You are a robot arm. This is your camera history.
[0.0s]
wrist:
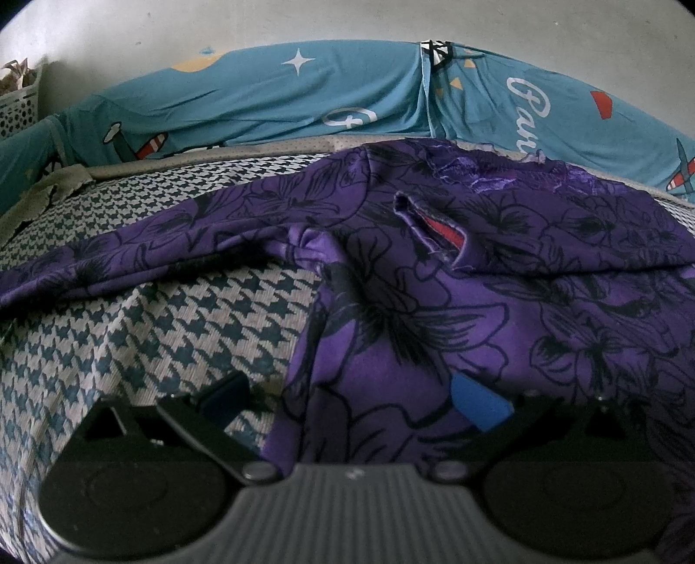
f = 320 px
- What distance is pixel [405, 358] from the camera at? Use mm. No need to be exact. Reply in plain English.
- The depth is 152 millimeters.
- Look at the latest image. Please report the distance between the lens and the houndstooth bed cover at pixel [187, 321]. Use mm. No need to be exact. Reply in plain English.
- 183 millimeters or so.
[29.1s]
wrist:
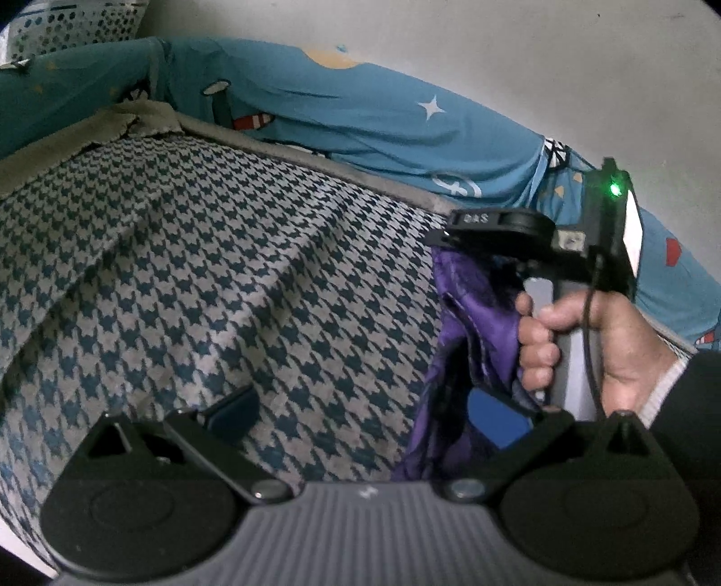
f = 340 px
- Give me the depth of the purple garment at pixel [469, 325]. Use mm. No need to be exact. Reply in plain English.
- Around 243 millimeters.
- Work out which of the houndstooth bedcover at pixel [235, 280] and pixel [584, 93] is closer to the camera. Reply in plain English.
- That's the houndstooth bedcover at pixel [235, 280].
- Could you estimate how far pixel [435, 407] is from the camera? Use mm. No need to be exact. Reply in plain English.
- I'd estimate 199 millimeters.
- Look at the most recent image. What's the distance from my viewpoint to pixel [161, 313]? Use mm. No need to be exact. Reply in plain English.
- 203 millimeters from the camera.
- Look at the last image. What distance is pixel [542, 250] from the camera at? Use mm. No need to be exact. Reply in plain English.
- It's about 210 millimeters away.
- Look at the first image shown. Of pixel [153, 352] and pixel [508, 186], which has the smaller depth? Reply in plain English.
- Pixel [153, 352], I think.
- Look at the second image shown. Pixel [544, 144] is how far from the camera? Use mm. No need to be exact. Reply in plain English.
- 425 millimeters, roughly.
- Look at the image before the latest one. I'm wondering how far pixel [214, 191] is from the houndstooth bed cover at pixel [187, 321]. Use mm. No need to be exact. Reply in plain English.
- ~164 millimeters
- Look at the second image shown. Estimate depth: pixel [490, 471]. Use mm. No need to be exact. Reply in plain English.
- Somewhere near 60 millimeters.
